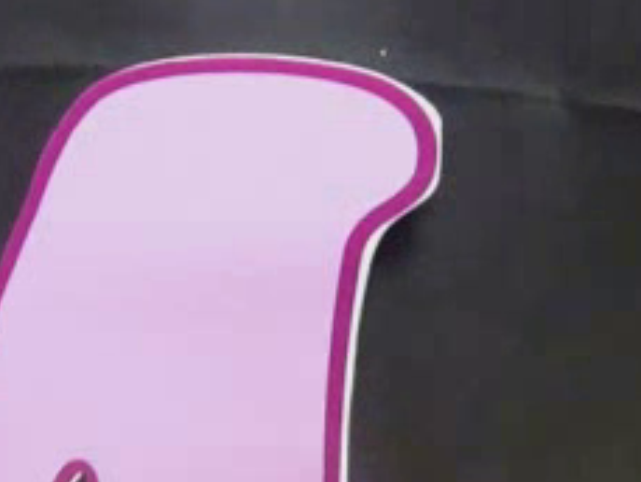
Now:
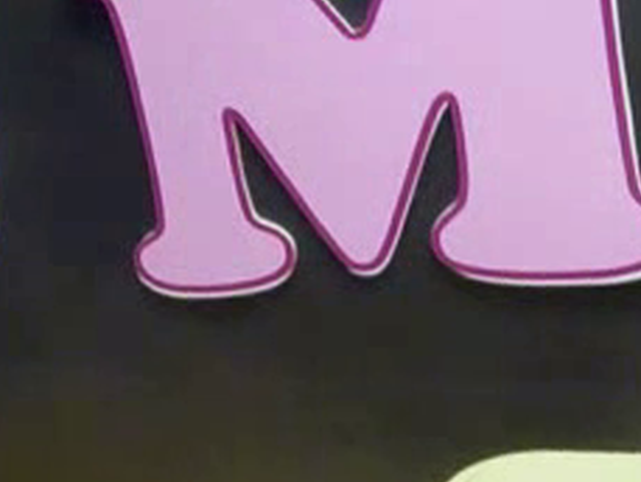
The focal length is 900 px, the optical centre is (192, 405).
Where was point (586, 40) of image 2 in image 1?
[298, 410]
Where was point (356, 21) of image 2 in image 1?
out of view
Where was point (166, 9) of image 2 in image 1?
out of view
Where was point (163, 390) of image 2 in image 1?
out of view
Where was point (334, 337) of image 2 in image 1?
out of view
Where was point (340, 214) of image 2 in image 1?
out of view
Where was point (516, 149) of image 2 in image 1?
out of view
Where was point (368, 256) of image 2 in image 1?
out of view
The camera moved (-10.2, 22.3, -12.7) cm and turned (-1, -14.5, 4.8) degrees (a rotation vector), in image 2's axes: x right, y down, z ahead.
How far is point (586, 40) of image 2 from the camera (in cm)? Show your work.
Match in image 1: (298, 410)
Lens distortion: too large to triangulate
Depth by eye ≈ 44.5 cm
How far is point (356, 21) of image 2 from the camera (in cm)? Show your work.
Match in image 1: out of view, so can't triangulate
Depth by eye ≈ 48.7 cm
